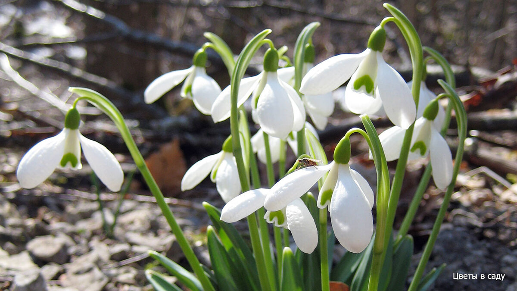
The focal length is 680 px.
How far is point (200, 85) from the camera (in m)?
0.22
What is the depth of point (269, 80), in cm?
19.7
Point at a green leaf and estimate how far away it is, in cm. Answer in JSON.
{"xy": [235, 247], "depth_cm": 22.6}
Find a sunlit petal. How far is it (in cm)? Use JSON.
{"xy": [350, 213], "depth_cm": 16.7}
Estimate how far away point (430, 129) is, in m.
0.21
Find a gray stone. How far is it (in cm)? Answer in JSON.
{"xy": [49, 249], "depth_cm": 27.6}
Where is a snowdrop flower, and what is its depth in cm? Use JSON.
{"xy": [365, 82], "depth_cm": 19.0}
